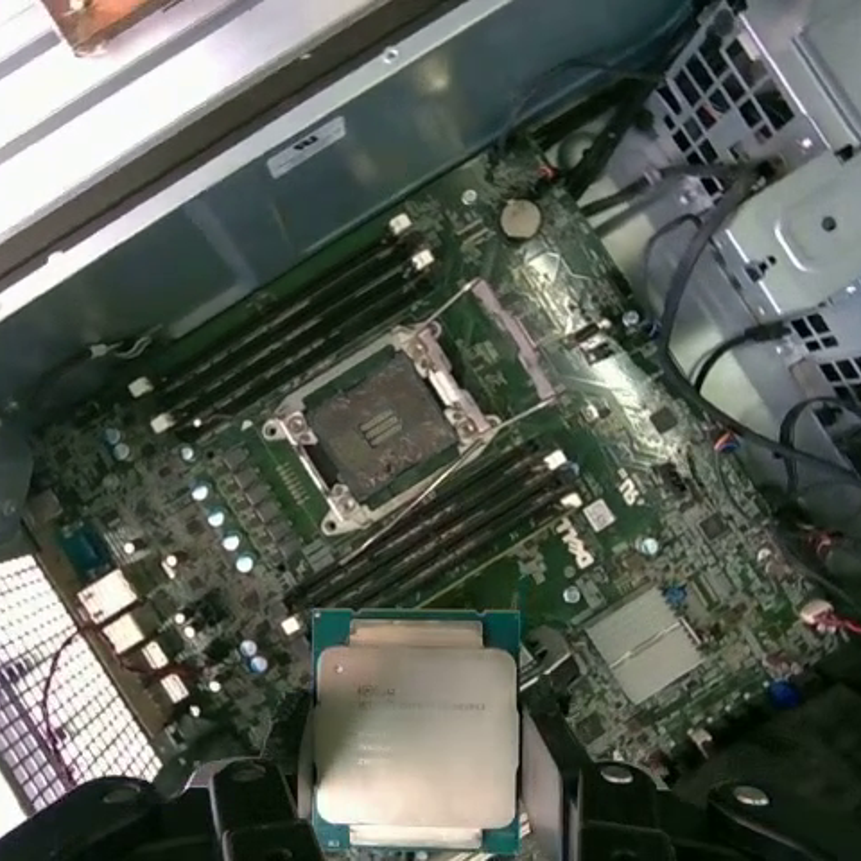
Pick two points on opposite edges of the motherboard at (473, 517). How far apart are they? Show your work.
Physical size ≈ 29.8 cm
Edge pixels: (144, 712), (675, 399)
Size in pixels = √((675 - 144)² + (712 - 399)²) = 616 px
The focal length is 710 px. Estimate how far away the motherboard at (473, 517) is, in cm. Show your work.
Distance from the camera = focal length · physical size / size in pixels = 710 · 29.8 / 616 = 34.3 cm
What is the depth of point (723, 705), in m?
0.35
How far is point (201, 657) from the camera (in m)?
0.35
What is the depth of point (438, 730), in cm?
15.0
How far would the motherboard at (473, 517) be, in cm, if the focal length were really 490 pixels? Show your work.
Distance from the camera = focal length · physical size / size in pixels = 490 · 29.8 / 616 = 23.7 cm
